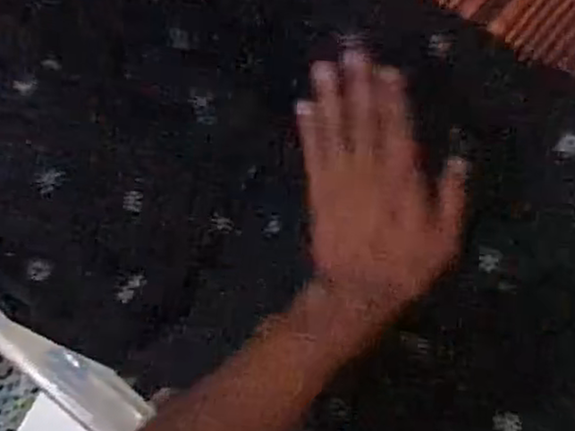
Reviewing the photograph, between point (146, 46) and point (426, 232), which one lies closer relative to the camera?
point (426, 232)

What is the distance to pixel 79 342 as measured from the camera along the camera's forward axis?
56.5 cm

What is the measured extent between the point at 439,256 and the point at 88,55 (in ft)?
1.03

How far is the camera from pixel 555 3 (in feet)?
1.75

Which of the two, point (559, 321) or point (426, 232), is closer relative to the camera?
point (426, 232)

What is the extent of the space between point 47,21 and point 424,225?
0.34m

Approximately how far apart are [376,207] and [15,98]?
0.30 meters

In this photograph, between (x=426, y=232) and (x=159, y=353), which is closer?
(x=426, y=232)

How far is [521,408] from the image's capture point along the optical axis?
0.55 m

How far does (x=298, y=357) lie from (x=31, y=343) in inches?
10.17

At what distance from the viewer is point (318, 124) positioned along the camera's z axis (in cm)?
52.2

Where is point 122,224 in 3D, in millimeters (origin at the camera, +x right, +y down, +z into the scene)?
(-130, 7, 552)

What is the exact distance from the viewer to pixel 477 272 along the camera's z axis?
0.56m

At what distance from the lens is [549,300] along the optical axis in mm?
546

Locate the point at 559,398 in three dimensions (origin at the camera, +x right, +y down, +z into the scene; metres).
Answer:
(0.213, 0.143, 0.539)

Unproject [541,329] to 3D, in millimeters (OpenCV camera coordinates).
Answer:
(203, 91, 548)

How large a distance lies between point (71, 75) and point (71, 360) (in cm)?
23.7

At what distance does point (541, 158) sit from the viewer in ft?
1.79

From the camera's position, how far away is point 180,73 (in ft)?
1.79

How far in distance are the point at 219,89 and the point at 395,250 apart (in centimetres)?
19.2

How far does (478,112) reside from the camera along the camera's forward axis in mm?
543
